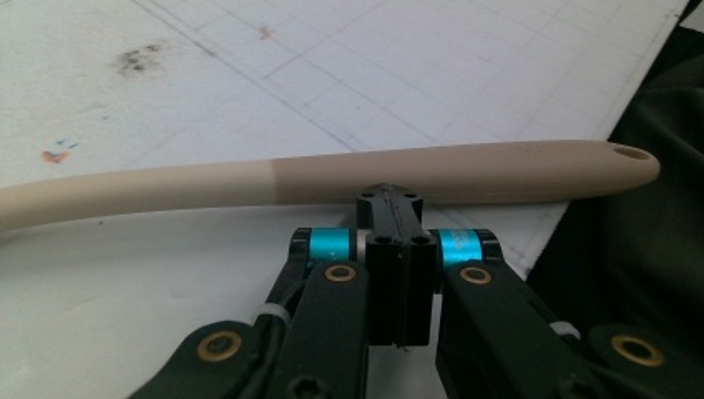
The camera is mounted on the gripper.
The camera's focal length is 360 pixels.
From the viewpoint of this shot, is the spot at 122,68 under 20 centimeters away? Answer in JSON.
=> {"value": true}
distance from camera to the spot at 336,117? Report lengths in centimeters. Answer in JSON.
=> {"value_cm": 14.3}
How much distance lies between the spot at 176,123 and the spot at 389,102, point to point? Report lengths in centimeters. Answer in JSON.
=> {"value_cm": 8.3}
